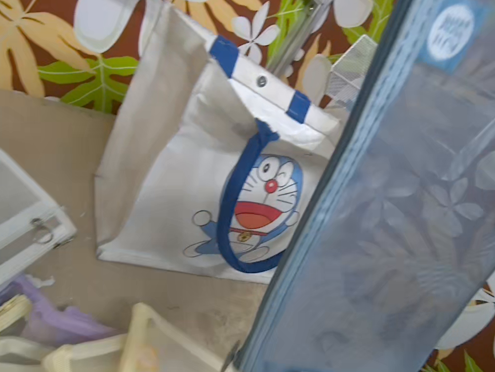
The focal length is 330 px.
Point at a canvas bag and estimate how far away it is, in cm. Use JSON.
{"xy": [218, 135], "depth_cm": 32.8}
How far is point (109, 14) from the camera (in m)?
0.517
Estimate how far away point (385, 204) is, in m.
0.136
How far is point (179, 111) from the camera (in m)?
0.310
